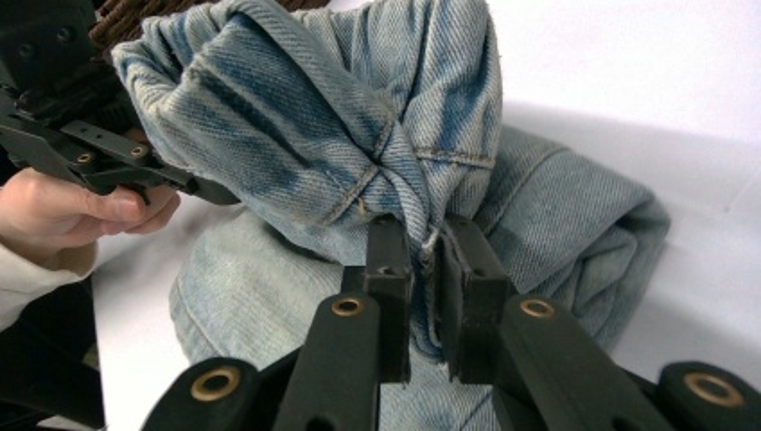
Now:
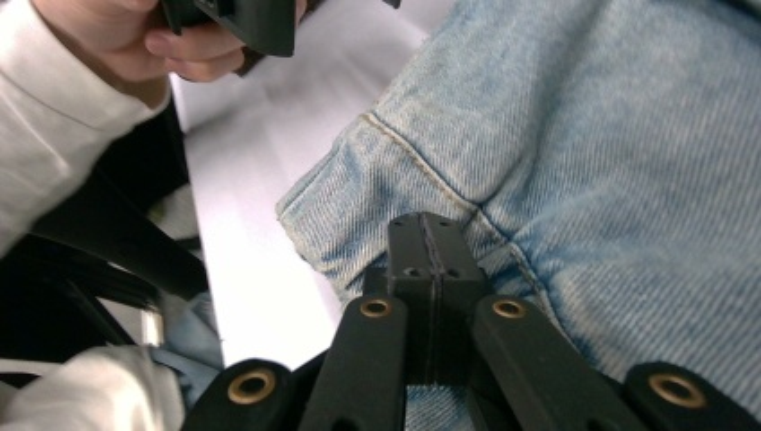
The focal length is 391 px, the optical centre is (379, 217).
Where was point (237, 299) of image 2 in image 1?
[124, 389]
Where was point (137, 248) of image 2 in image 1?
[54, 384]
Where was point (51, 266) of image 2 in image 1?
out of view
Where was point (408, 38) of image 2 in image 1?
hidden
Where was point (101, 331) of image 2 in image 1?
out of view
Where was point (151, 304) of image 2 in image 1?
out of view
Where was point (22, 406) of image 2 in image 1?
out of view
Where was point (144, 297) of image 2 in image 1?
out of view
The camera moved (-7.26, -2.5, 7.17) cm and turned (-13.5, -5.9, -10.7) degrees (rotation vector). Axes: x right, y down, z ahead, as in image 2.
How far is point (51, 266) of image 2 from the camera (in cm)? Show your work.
Same point in image 1: out of view, so can't triangulate
Estimated depth: about 116.4 cm
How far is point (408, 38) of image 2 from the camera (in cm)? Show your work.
Same point in image 1: hidden, so can't triangulate
Estimated depth: about 23.2 cm
